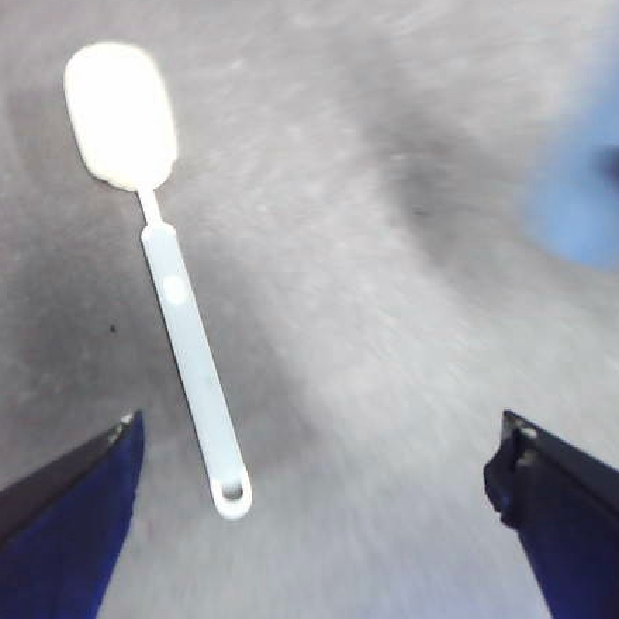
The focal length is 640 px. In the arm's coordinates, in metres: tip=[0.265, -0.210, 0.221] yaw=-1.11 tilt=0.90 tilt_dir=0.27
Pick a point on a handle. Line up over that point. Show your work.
Handle: at (228, 477)
Where the gripper would land: (224, 574)
Offset right in the picture ≈ -0.002 m
Offset up in the picture ≈ 0.046 m
Picture right, in the arm's axes = (cos(yaw), sin(yaw)) = (cos(-1.11), sin(-1.11)) = (0.445, -0.896)
Picture up, in the arm's axes = (-sin(yaw), cos(yaw)) = (0.896, 0.445)
Move = offset right × picture right + offset up × picture up = -0.002 × (0.445, -0.896) + 0.046 × (0.896, 0.445) = (0.040, 0.022) m
Goal = tip + move = (0.265, -0.210) + (0.040, 0.022) = (0.305, -0.188) m
Length of the move = √(0.040² + 0.022²) = 0.046 m
Lined up already (within 0.02 m)? 0.046 ≥ 0.02, so no
